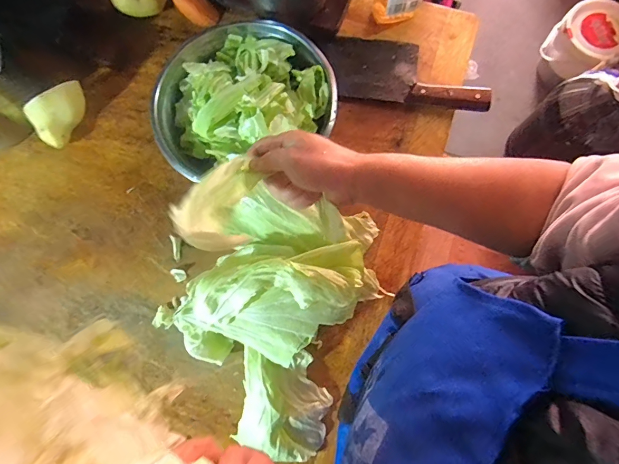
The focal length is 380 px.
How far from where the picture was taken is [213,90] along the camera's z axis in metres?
0.485

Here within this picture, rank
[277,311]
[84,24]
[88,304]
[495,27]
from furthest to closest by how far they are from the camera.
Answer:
[495,27] > [84,24] > [88,304] > [277,311]

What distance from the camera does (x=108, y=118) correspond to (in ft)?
1.877

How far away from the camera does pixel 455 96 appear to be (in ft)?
1.729

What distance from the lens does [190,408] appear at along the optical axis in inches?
19.22

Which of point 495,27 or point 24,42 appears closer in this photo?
point 24,42

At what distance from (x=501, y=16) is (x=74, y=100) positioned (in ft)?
4.488

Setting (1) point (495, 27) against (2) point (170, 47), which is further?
(1) point (495, 27)

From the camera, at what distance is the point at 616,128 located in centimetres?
97.4

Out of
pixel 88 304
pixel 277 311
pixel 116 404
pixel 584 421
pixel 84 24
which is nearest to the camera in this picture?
pixel 584 421

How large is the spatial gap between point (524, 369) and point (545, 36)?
5.109ft

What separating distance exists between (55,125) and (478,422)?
2.002 ft

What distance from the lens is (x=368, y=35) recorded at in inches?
22.80

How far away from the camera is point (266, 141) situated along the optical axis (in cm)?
40.8

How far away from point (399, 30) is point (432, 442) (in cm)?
56.1

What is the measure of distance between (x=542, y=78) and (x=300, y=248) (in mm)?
1361

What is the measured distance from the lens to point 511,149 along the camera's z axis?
121.1cm

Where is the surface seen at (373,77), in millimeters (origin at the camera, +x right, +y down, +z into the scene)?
(95, -229, 556)

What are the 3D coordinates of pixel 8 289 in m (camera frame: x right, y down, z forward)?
(-0.408, 0.077, 0.537)

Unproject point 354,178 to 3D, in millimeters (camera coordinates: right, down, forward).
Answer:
(44, -51, 361)

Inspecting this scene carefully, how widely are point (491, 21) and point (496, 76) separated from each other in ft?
0.611

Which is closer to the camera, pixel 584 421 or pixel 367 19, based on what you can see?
pixel 584 421

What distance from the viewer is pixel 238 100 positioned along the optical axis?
1.571 ft
